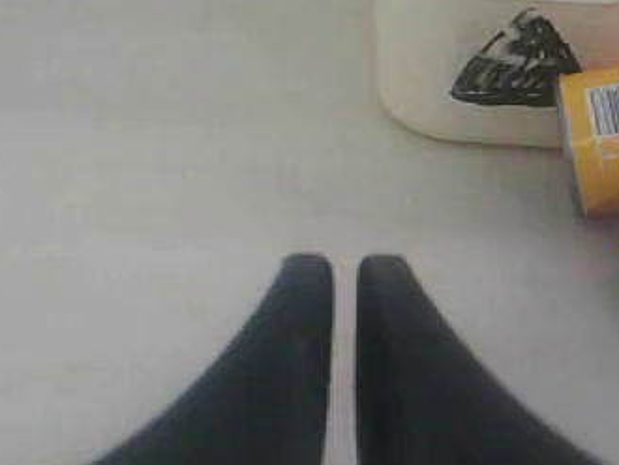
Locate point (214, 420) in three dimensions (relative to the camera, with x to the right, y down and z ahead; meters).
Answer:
(-0.008, 0.015, 0.078)

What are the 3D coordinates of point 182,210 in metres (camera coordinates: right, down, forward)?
(-0.060, -0.011, 0.443)

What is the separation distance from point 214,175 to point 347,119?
0.282ft

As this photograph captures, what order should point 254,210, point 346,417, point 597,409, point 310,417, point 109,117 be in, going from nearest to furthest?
1. point 310,417
2. point 346,417
3. point 597,409
4. point 254,210
5. point 109,117

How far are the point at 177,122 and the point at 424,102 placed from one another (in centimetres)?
13.7

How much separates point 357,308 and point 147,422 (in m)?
0.265

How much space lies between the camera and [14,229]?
0.436 m

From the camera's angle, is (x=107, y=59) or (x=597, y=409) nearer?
(x=597, y=409)

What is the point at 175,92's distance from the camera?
52.9 cm

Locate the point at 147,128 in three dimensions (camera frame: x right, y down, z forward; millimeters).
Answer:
(-87, -56, 500)

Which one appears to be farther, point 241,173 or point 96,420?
point 241,173

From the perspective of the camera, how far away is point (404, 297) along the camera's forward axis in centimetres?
10.3

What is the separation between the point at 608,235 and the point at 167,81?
265 mm

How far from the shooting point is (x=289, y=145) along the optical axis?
1.589 ft

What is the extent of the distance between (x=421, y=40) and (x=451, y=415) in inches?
15.04

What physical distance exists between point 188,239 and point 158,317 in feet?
0.161

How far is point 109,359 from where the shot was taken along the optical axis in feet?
1.222

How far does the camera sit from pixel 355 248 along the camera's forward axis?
420 mm

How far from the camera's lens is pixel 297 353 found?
9.0cm

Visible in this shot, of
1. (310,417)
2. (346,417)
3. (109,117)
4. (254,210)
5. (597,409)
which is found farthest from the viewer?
(109,117)

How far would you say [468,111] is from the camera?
459 mm

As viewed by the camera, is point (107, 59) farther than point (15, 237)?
Yes

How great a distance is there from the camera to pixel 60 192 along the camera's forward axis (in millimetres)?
456
